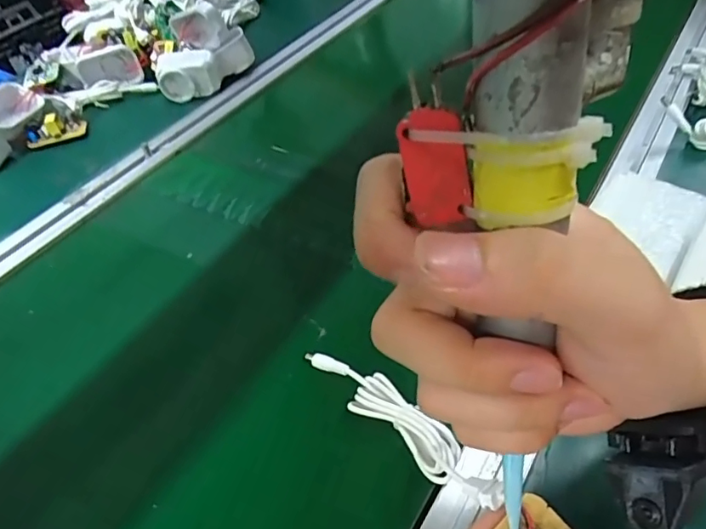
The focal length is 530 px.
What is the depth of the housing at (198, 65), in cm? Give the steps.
Edges: (157, 85), (253, 51)
Physical size ≈ 12.2 cm
Apparent size = √((253 - 157)² + (85 - 51)²) = 102 px
Depth = focal length · physical size / apparent size = 530 · 12.2 / 102 = 63.4 cm
